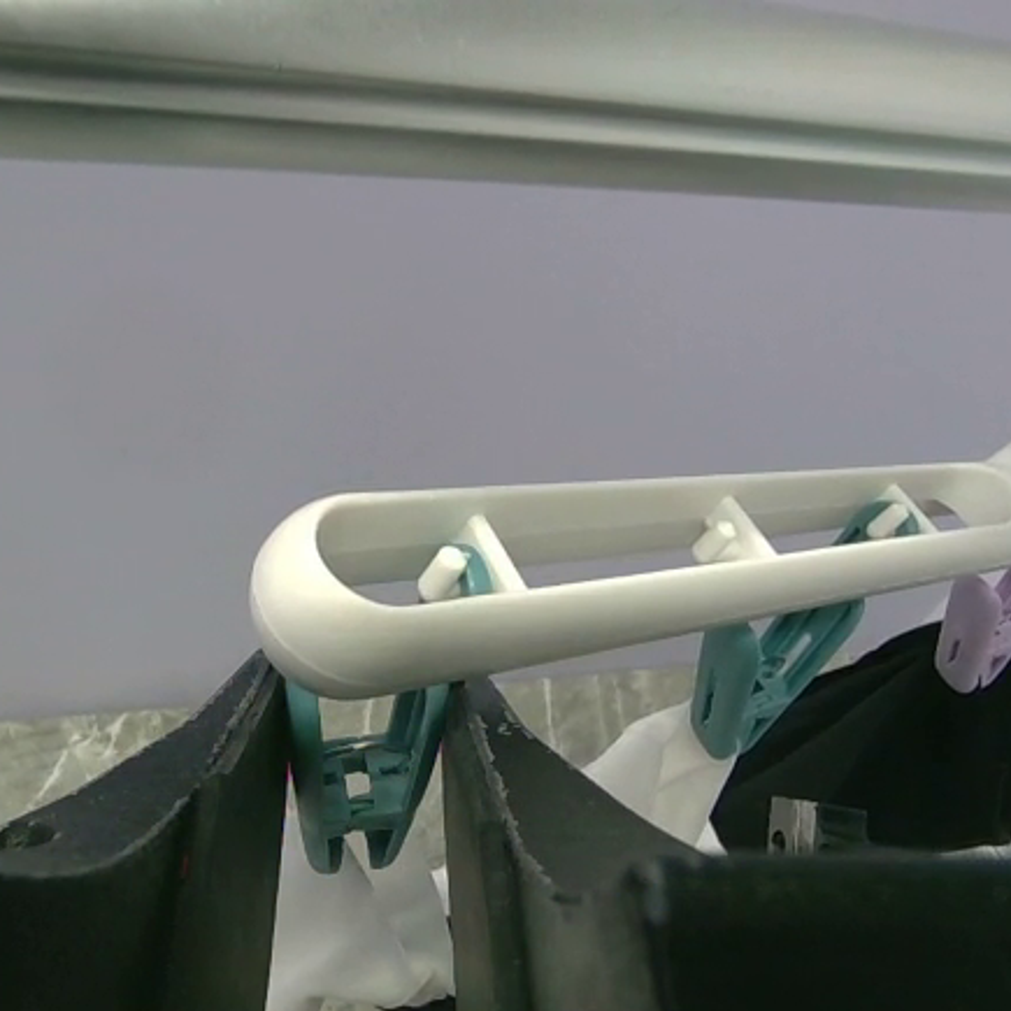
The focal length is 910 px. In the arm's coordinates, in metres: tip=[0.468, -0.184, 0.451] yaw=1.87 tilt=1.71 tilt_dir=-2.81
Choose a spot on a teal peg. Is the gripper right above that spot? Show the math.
Teal peg: pixel (368, 789)
Going straight down, the gripper lands at: (372, 671)
Offset right in the picture ≈ 0.001 m
Offset up in the picture ≈ -0.019 m
Picture right, in the arm's axes = (cos(yaw), sin(yaw)) = (cos(1.87), sin(1.87)) = (-0.295, 0.956)
Picture up, in the arm's axes = (-sin(yaw), cos(yaw)) = (-0.956, -0.295)
Move = offset right × picture right + offset up × picture up = 0.001 × (-0.295, 0.956) + (-0.019) × (-0.956, -0.295) = (0.018, 0.007) m
Goal = tip + move = (0.468, -0.184) + (0.018, 0.007) = (0.486, -0.177) m
Length of the move = √(0.018² + 0.007²) = 0.019 m
Lined up (within 0.02 m)? 0.019 < 0.02, so yes
